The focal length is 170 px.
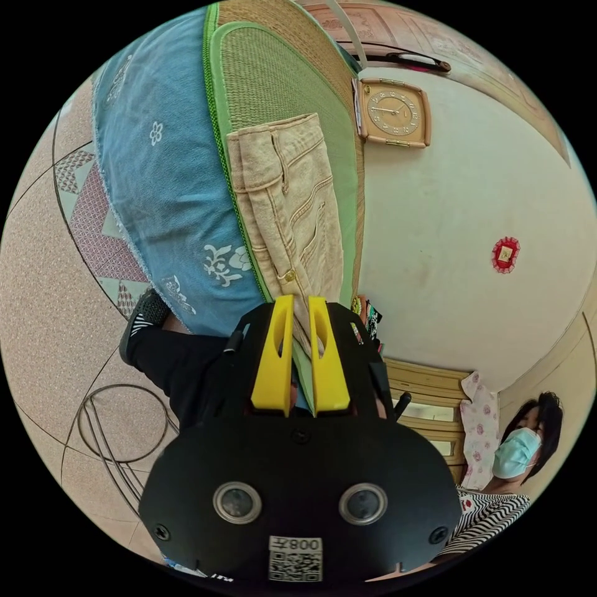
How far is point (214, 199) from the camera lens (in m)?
0.128

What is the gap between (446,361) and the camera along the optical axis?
1.403 m

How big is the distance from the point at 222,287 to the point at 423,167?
108.1 cm

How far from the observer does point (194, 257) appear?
18.0cm

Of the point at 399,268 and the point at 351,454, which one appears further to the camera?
the point at 399,268

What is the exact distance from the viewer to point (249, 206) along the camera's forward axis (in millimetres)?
121

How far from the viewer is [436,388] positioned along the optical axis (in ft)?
4.394

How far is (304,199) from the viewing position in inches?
7.66

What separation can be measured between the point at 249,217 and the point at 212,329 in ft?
0.790

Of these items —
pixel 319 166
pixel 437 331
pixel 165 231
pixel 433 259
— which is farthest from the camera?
pixel 437 331

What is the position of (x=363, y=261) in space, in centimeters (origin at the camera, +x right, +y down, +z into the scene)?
(43.8, -30.5, 116.6)

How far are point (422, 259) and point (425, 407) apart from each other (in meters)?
1.404

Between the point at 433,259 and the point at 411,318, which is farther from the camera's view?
the point at 411,318

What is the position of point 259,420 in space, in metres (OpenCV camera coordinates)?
(-0.015, 0.040, 0.051)

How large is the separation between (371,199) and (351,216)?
408 mm

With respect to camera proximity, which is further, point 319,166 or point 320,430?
point 319,166

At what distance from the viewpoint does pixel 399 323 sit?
138.2 centimetres

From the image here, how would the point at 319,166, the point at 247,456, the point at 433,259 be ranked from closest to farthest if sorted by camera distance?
the point at 247,456 → the point at 319,166 → the point at 433,259

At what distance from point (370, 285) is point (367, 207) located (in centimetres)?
57.8

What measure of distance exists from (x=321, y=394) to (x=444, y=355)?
78.61 inches

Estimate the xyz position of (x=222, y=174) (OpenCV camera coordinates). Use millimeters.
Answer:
(-65, -107, 111)

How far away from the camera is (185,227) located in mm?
151

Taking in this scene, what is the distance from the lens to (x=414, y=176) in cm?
66.0
